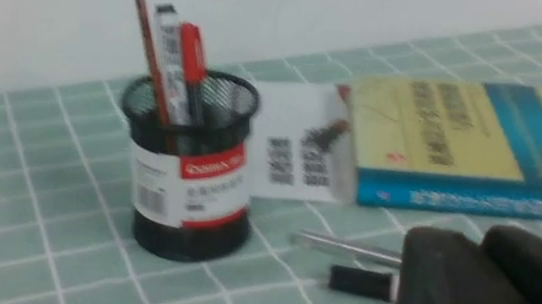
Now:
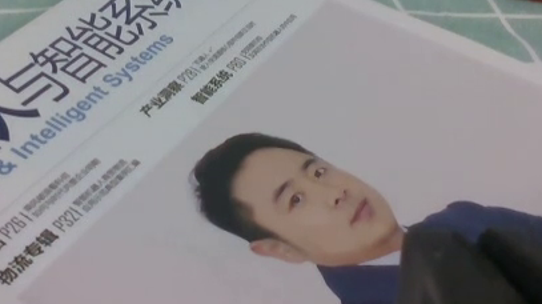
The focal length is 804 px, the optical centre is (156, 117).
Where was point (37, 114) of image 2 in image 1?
out of view
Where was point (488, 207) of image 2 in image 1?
out of view
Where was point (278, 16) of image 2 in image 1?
out of view
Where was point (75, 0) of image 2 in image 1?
out of view
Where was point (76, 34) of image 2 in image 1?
out of view
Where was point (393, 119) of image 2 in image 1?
out of view
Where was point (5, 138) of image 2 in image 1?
out of view
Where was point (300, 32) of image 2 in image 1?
out of view
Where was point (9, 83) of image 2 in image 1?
out of view
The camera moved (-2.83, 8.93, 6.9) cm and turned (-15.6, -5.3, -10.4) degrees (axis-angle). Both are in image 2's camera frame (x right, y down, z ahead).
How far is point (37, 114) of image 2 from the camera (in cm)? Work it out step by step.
Same point in image 1: out of view, so can't triangulate
Depth by eye ≈ 29.0 cm
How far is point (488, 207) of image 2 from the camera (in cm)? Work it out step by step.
Same point in image 1: out of view, so can't triangulate
Depth by eye ≈ 27.4 cm
